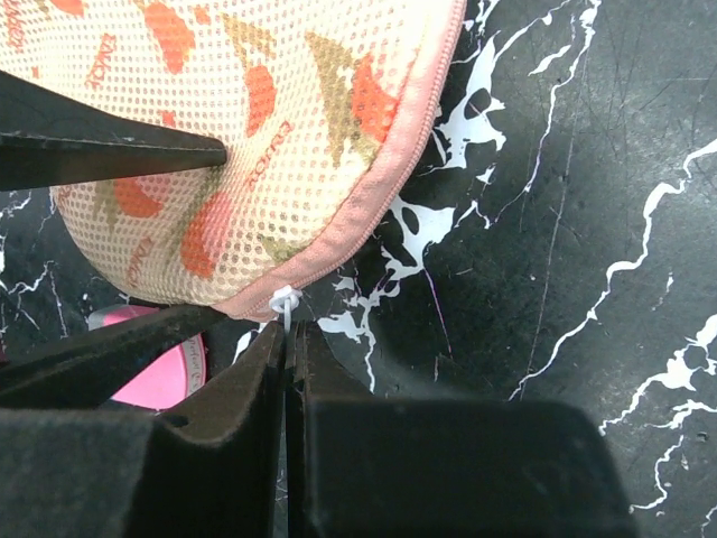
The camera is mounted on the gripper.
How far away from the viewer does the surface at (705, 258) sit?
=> The surface at (705, 258) has a depth from the camera of 14.5 cm.
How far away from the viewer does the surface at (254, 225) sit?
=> The surface at (254, 225) has a depth from the camera of 13.3 cm.
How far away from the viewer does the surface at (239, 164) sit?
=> The surface at (239, 164) has a depth from the camera of 14.4 cm.
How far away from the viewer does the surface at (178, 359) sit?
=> The surface at (178, 359) has a depth from the camera of 20.1 cm.
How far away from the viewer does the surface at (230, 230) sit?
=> The surface at (230, 230) has a depth from the camera of 13.7 cm.
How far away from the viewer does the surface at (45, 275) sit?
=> The surface at (45, 275) has a depth from the camera of 24.9 cm.
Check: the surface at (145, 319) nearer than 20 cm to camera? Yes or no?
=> Yes
